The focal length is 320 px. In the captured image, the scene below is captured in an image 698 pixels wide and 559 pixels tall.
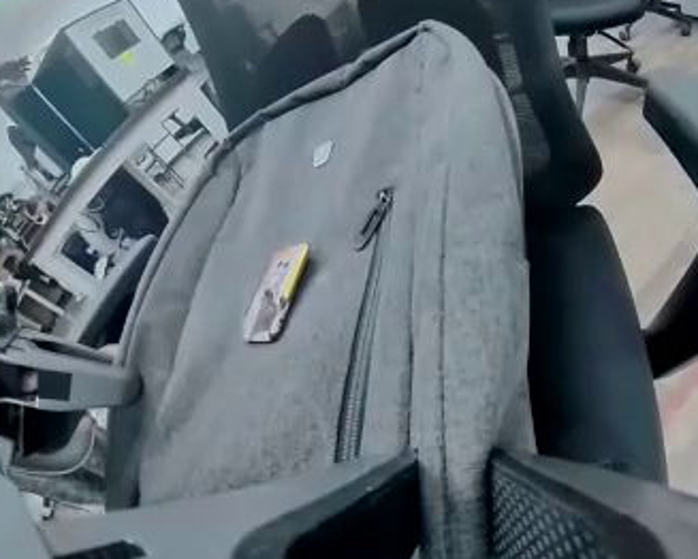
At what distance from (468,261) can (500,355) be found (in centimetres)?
3.6

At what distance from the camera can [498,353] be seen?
0.319 ft

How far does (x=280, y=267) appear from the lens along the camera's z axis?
220 millimetres

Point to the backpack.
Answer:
(323, 316)

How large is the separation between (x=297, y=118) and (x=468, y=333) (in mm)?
285

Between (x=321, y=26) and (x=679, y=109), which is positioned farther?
(x=321, y=26)

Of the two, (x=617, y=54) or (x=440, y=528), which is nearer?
(x=440, y=528)

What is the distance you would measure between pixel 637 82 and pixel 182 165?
176.16 inches

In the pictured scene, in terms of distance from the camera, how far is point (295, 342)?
182mm

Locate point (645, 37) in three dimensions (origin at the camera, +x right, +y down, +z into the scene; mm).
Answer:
(1453, -1389, 1018)

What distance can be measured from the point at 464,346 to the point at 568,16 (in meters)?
1.133

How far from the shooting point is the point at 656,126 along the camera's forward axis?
103 mm

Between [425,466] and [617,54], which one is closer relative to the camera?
[425,466]

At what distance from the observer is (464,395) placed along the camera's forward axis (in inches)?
3.80

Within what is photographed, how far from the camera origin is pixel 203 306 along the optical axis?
10.22 inches

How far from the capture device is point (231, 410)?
7.42 inches

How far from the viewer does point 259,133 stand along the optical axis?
0.339m

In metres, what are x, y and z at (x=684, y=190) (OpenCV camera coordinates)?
(0.897, -0.275, 0.566)
